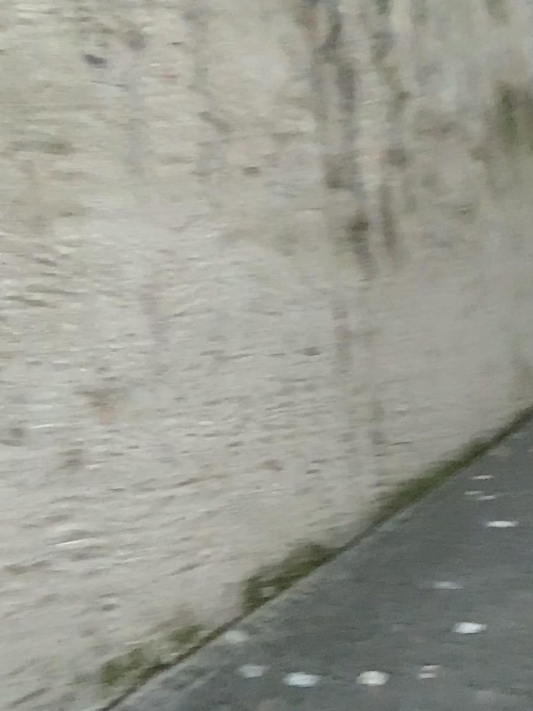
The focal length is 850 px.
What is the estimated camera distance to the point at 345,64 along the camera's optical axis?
4.63 meters

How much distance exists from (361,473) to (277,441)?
806mm

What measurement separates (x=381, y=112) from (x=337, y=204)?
0.86 m

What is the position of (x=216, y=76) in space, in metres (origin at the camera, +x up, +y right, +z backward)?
(1.18, -0.21, -3.67)

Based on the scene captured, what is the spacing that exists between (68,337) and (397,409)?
2.47m

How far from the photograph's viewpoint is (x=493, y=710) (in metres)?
2.64

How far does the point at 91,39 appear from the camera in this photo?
120 inches

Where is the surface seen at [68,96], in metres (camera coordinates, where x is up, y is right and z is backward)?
(0.87, -0.67, -2.92)

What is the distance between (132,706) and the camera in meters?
2.77

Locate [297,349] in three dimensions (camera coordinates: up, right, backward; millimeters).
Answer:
(27, 141, -3968)

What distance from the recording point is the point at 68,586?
266 cm

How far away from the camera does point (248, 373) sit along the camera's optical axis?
3.63 metres

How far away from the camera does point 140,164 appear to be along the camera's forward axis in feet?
10.5

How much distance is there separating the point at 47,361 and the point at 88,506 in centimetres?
49

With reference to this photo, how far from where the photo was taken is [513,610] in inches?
133

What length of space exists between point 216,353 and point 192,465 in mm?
486

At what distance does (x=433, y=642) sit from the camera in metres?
3.16

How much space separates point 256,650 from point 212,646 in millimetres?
175
